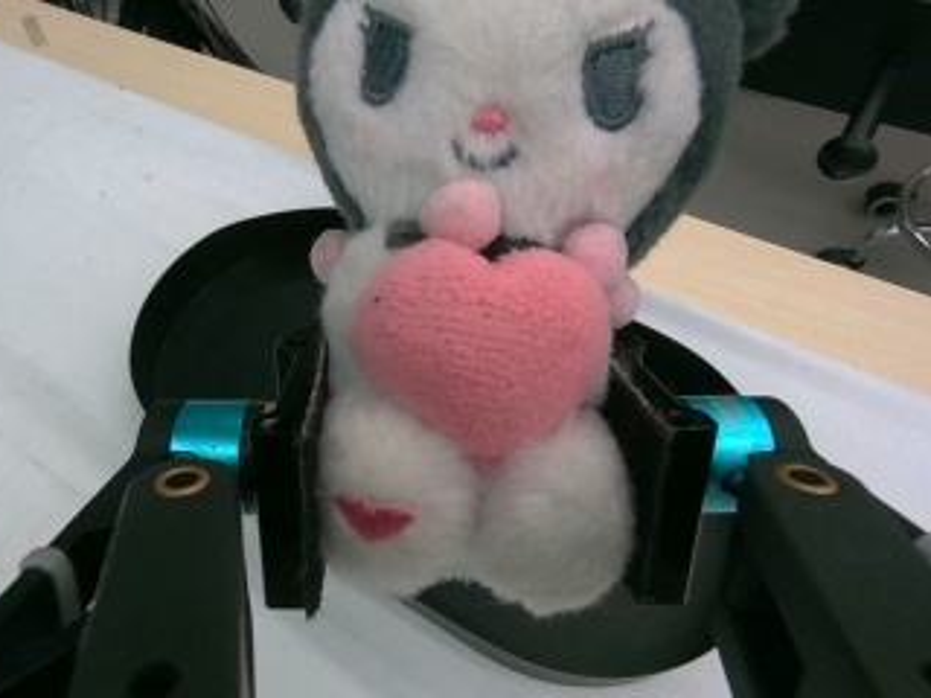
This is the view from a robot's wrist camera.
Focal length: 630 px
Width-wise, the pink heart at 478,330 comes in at 1 in.
